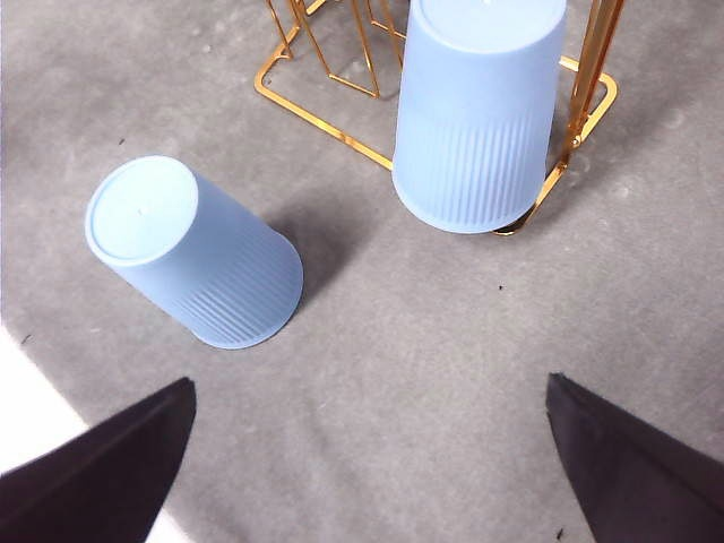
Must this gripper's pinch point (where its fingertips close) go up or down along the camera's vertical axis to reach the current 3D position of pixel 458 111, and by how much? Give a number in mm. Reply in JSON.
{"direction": "up", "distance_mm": 92}

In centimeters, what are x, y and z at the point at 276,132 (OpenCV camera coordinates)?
(-6.8, -9.8, 36.7)

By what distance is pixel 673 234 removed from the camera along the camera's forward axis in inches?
11.30

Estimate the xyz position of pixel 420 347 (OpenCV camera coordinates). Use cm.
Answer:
(2.8, 4.5, 29.1)

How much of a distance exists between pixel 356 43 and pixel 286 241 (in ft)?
0.56

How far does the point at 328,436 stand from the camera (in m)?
0.28

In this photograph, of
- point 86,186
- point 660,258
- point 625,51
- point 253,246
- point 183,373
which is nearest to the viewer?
point 253,246

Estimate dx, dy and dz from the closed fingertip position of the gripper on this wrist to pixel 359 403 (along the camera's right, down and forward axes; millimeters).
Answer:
(-8, 46, 164)

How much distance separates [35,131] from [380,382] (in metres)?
0.35

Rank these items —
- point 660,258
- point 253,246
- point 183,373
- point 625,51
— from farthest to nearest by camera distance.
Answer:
point 625,51 → point 183,373 → point 660,258 → point 253,246

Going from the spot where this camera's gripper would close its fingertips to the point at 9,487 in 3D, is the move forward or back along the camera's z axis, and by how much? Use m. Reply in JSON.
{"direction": "back", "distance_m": 0.047}

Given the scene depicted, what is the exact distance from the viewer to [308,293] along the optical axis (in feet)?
1.04

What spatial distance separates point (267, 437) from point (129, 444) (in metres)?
0.21

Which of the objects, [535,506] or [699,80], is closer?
[535,506]

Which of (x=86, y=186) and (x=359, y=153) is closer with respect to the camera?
(x=359, y=153)

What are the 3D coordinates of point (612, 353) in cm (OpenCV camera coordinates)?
(12.8, 4.4, 27.1)

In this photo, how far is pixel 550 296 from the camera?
0.29m

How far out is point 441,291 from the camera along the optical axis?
30.1 cm

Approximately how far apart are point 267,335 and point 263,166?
0.12 metres

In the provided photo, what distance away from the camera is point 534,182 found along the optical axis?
9.80 inches

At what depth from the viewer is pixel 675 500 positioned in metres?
0.08

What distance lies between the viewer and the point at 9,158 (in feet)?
1.34

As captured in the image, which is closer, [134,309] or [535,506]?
[535,506]

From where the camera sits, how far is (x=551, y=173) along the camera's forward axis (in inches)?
12.28

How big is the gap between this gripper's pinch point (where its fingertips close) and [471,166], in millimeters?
131

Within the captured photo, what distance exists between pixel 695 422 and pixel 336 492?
0.18 metres

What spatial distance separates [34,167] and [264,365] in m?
0.26
